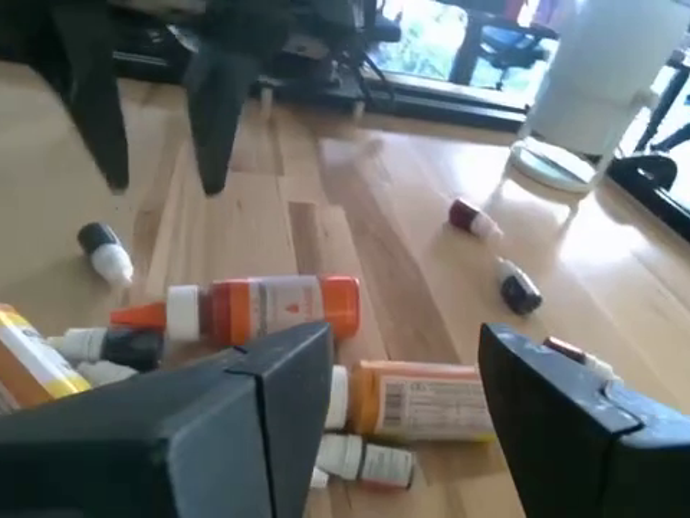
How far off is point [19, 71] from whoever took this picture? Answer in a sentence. Seen from the camera, point [19, 71] lies at a depth of 45.6 cm.
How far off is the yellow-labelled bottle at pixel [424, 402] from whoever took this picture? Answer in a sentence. Seen from the camera, the yellow-labelled bottle at pixel [424, 402] lies at a depth of 20.2 cm.
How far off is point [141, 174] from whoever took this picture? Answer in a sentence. Seen from the camera, point [141, 174] lies at a depth of 35.8 cm.
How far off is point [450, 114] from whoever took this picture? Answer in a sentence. Seen from the camera, point [450, 114] lies at a depth of 58.5 cm.
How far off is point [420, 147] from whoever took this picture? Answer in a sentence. Seen from the camera, point [420, 147] lies at a depth of 50.9 cm.
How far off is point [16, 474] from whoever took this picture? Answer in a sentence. Seen from the camera, point [16, 474] lies at a depth of 3.7 cm.
